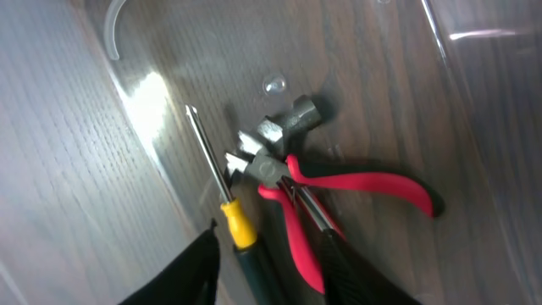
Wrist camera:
* **camera range to the point at (x=334, y=58) (centimetres):** 14
* **depth reading for the point at (x=300, y=263) (centimetres):** 15
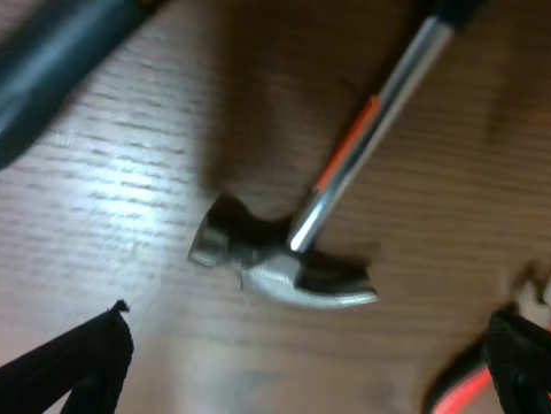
* **camera range to the point at (x=75, y=151) (centimetres):** 12
* **depth reading for the point at (x=222, y=25) (centimetres):** 10
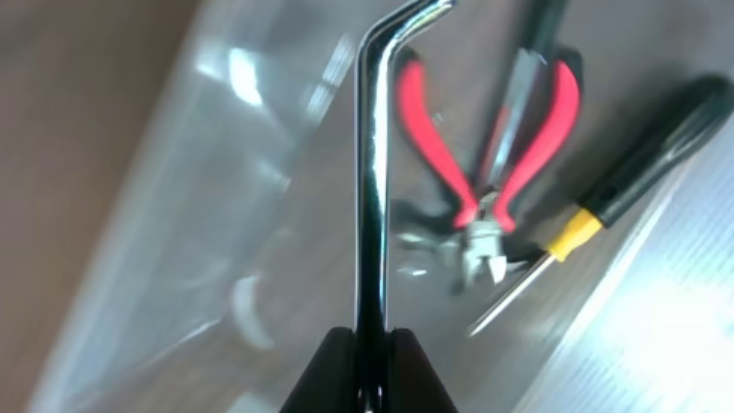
* **camera range to the point at (x=344, y=347) (centimetres):** 8
* **depth reading for the point at (x=612, y=256) (centimetres):** 23
